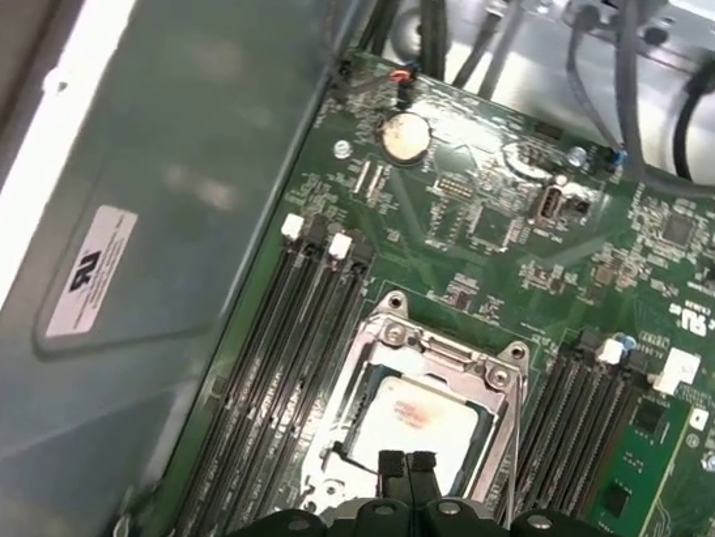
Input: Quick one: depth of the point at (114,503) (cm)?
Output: 19.5
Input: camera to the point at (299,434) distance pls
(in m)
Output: 0.219
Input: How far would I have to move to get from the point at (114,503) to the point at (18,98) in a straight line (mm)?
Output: 169
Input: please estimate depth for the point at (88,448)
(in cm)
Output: 15.1
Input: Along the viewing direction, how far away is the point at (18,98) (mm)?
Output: 77
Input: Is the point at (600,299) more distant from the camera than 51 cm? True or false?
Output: false
